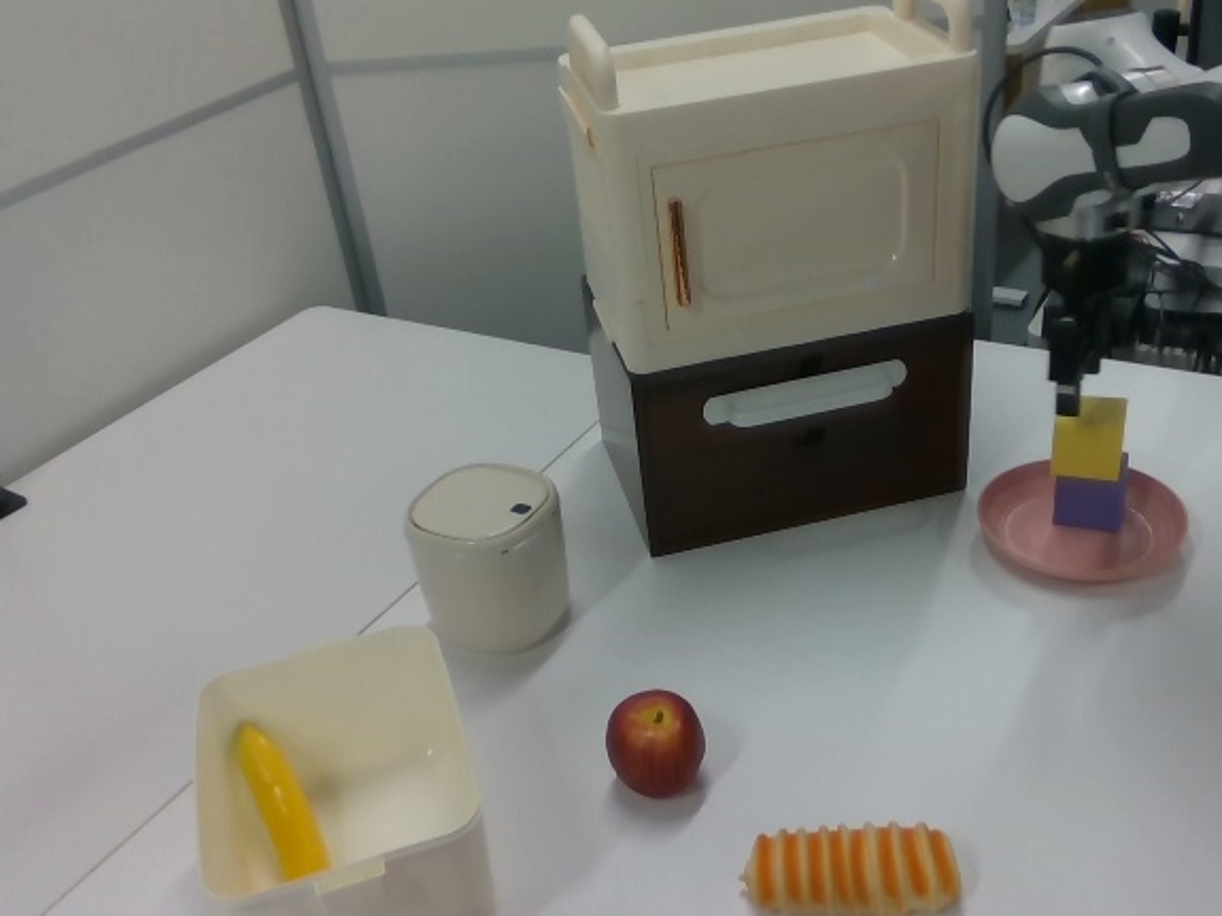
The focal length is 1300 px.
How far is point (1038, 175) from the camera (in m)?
0.974
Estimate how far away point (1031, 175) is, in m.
0.979
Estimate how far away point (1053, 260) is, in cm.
114.8
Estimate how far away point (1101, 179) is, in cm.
92.2
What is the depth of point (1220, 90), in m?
0.817
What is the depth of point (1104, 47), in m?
1.032
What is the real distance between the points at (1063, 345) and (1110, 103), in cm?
28.6
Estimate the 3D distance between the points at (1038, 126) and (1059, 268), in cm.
21.0
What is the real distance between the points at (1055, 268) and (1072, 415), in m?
0.138
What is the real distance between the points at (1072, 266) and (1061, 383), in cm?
10.6
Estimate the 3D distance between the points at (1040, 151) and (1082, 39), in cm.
14.3
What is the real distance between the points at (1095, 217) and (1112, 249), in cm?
4.0
